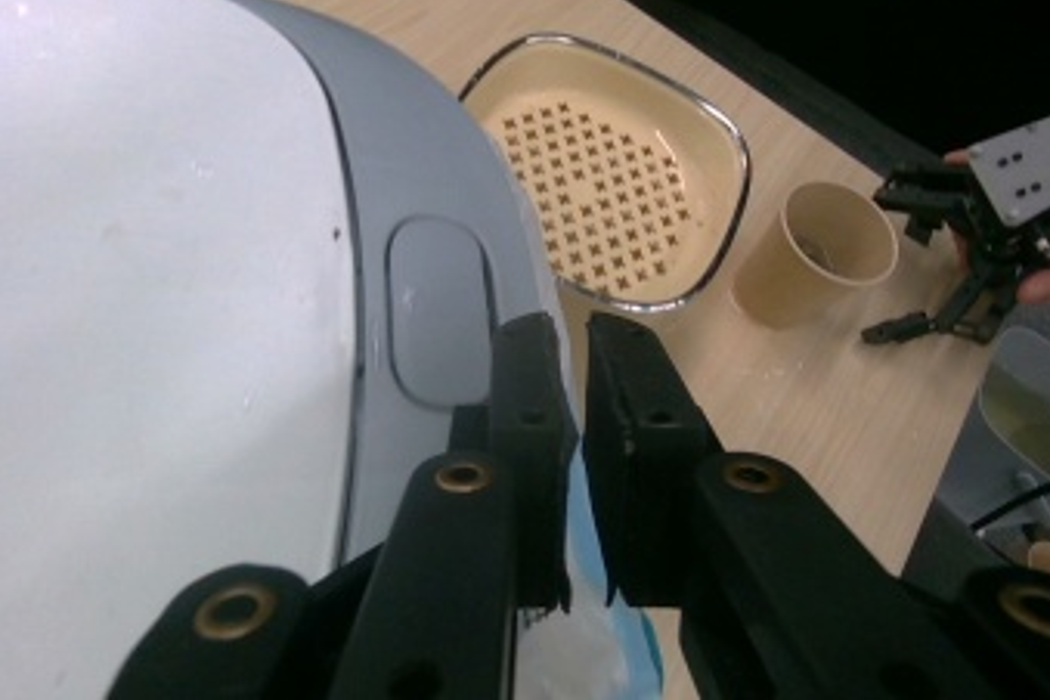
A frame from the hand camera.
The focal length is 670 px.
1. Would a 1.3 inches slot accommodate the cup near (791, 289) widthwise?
No
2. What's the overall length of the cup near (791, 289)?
3.8 inches
